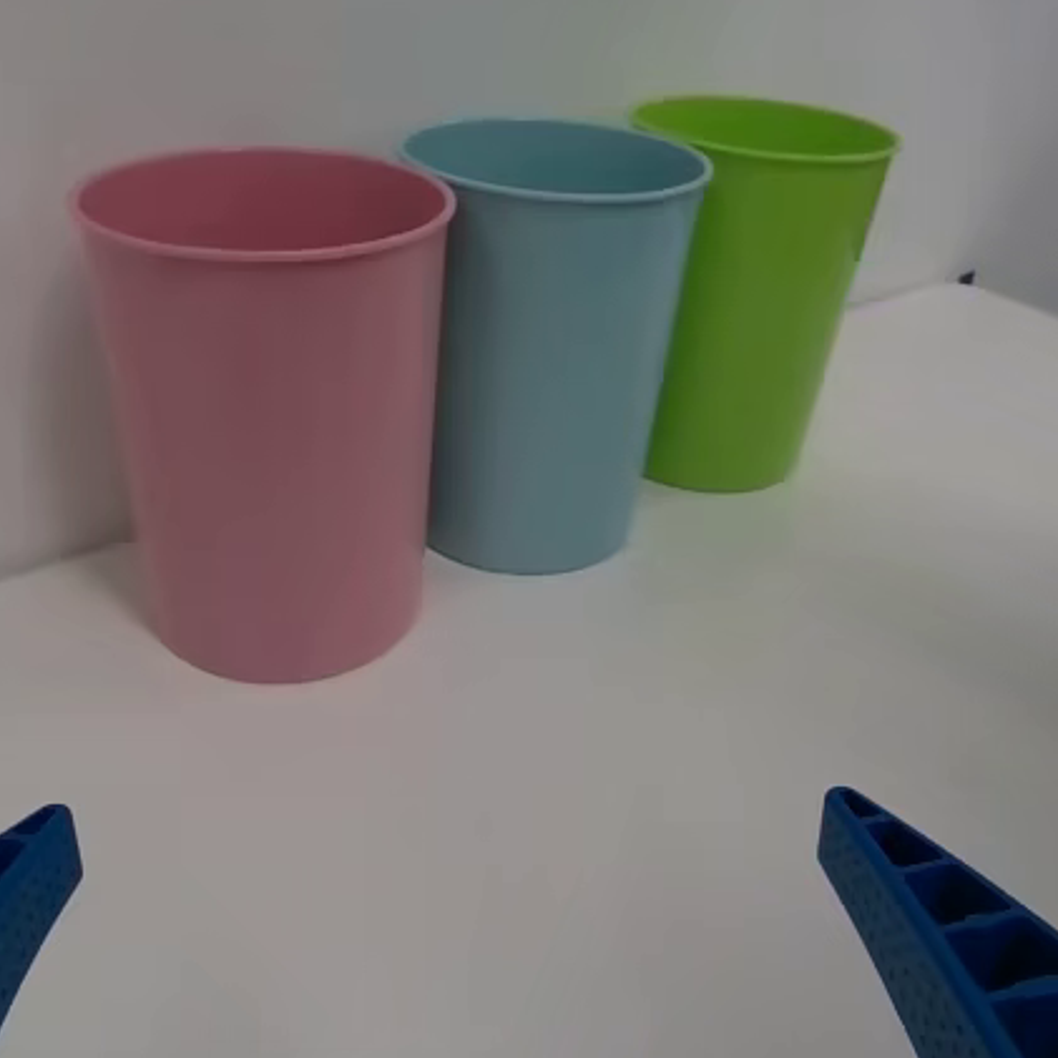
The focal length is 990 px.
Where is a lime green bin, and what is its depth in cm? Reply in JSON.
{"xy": [782, 227], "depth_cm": 56.6}
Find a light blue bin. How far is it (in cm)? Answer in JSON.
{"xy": [561, 277], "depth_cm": 48.0}
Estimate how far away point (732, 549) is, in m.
0.62
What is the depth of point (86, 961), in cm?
37.7
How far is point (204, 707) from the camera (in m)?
0.49
